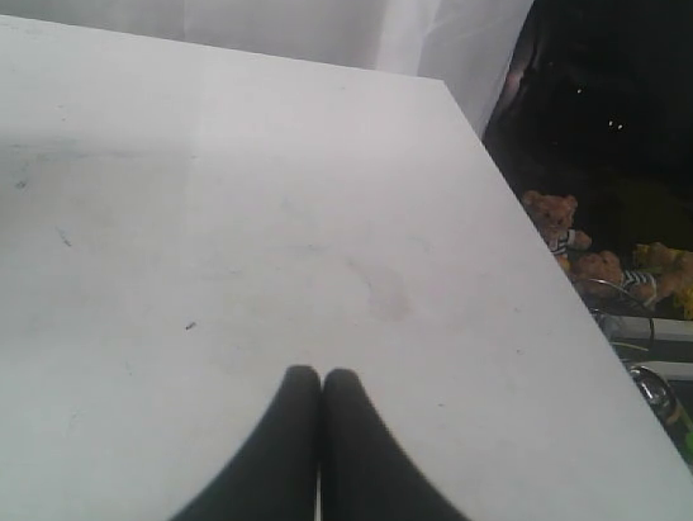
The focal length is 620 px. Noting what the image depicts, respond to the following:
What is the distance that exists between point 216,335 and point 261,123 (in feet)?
0.902

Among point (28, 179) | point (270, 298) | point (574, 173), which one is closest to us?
point (270, 298)

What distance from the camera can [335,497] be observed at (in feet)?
0.278

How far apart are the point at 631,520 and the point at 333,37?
25.70 inches

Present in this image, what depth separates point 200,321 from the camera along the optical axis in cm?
34.7

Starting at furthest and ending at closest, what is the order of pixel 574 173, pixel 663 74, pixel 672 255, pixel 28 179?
pixel 663 74 → pixel 574 173 → pixel 672 255 → pixel 28 179

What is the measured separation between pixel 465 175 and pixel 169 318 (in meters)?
0.313

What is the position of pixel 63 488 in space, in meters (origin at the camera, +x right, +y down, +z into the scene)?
(-0.116, 0.094, 0.256)

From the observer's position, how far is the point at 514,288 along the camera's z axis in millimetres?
433

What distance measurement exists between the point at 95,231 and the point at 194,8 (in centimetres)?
45.1

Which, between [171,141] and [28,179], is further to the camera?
[171,141]

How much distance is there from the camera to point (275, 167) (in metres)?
0.501

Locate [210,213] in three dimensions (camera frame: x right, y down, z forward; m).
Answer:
(-0.095, -0.033, 0.431)

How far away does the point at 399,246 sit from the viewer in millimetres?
446

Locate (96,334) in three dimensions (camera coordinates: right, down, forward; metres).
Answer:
(-0.130, 0.038, 0.324)

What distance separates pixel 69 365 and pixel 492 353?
0.234m

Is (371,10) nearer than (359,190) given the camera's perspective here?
No

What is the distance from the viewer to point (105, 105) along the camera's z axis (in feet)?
1.727

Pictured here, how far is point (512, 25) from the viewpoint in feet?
2.540

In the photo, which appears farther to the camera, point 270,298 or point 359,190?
point 359,190

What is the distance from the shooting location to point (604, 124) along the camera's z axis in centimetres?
258.1

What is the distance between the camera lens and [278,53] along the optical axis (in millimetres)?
793

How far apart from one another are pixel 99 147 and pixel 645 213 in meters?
1.915
